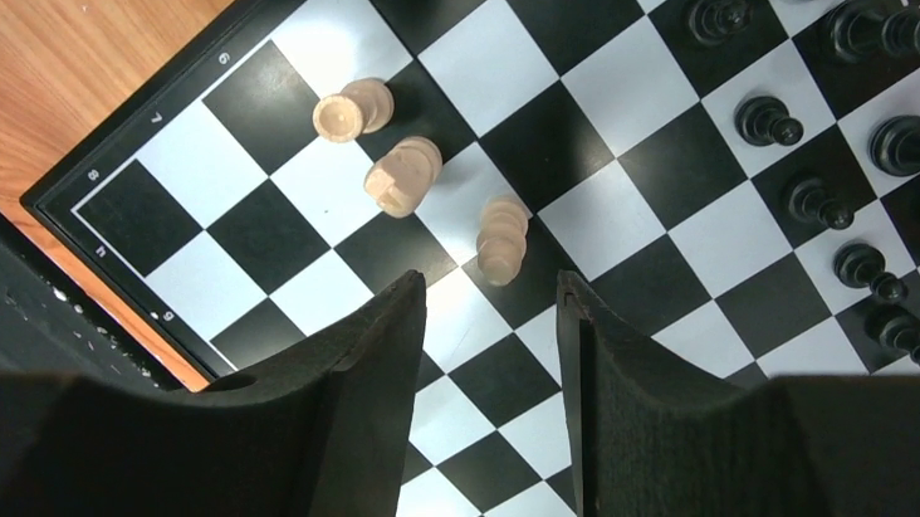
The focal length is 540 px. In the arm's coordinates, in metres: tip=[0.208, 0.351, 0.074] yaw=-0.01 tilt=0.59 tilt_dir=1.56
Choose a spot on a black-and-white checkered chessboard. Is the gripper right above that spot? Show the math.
Black-and-white checkered chessboard: pixel (488, 8)
Where the gripper would land: (489, 283)
Error right in the picture ≈ -0.001 m
Error up in the picture ≈ 0.074 m
Picture right, in the arm's axes = (cos(yaw), sin(yaw)) = (cos(-0.01), sin(-0.01)) = (1.000, -0.010)
Picture up, in the arm's axes = (-sin(yaw), cos(yaw)) = (0.010, 1.000)
Move = error right · picture right + error up · picture up = -0.001 · (1.000, -0.010) + 0.074 · (0.010, 1.000) = (0.000, 0.074) m
Target = tip + move = (0.208, 0.351) + (0.000, 0.074) = (0.208, 0.425) m
Length of the move = √(0.000² + 0.074²) = 0.074 m
Lined up (within 0.02 m)? 0.074 ≥ 0.02, so no
